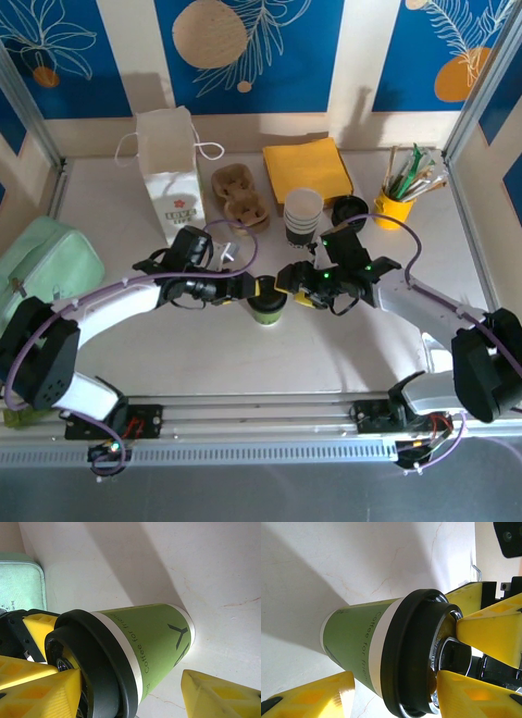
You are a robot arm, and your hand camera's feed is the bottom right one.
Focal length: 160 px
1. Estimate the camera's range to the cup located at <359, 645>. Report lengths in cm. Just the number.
10.7
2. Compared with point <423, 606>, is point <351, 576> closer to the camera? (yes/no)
no
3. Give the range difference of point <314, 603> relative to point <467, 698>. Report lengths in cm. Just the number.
9.7
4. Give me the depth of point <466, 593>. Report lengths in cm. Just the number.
17.1
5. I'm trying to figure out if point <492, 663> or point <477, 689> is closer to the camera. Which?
point <477, 689>
